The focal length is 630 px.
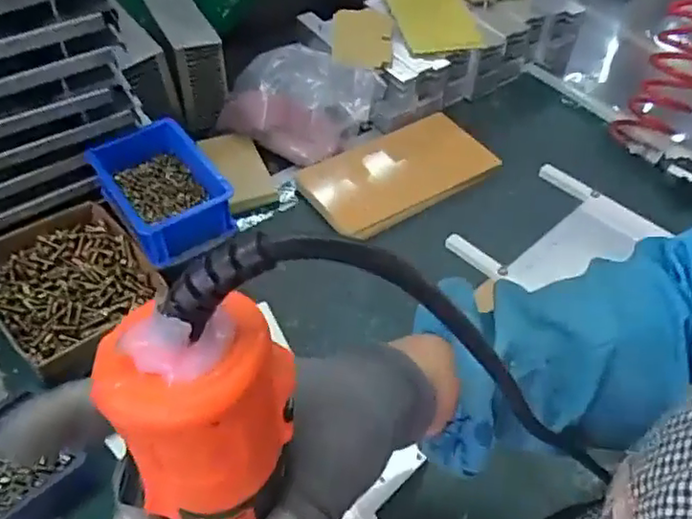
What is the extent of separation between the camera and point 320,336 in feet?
2.00

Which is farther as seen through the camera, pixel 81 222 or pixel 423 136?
pixel 423 136

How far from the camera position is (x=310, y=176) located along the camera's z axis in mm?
738

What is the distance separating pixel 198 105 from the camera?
0.79 metres

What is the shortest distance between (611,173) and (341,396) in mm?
631

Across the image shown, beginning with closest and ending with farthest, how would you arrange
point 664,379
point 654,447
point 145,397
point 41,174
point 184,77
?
1. point 145,397
2. point 654,447
3. point 664,379
4. point 41,174
5. point 184,77

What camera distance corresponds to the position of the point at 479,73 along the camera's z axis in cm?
85.7

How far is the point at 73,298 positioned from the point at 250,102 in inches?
12.32

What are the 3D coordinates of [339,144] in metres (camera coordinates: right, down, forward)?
(-0.009, -0.150, 0.812)

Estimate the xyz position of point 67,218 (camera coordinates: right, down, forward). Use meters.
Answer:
(-0.296, -0.043, 0.661)

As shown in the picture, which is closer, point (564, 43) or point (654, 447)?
point (654, 447)

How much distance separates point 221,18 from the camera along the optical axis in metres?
0.99

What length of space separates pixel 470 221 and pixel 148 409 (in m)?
0.60

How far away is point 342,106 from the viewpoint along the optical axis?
0.76 m

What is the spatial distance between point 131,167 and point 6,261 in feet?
0.52

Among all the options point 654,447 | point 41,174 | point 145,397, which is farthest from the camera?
point 41,174

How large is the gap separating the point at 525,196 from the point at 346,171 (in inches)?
8.43

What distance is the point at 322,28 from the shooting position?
84.8 cm

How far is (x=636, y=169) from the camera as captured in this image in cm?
76.7

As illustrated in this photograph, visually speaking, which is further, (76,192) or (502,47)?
(502,47)

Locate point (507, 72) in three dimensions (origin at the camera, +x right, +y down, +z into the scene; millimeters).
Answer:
(227, -263, 883)

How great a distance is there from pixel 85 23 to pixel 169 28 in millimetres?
229

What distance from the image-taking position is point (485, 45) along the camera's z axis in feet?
2.75
